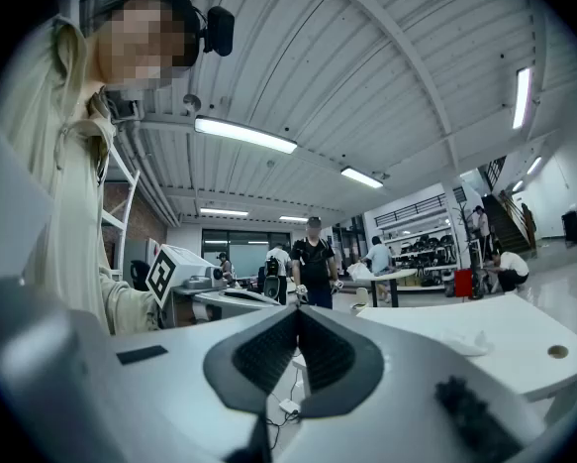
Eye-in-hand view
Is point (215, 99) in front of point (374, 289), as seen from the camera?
Yes
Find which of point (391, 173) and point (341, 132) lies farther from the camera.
Point (391, 173)
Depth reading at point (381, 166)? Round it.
2.6 meters
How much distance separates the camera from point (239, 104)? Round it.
1.4 meters
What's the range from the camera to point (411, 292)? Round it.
2.8 meters
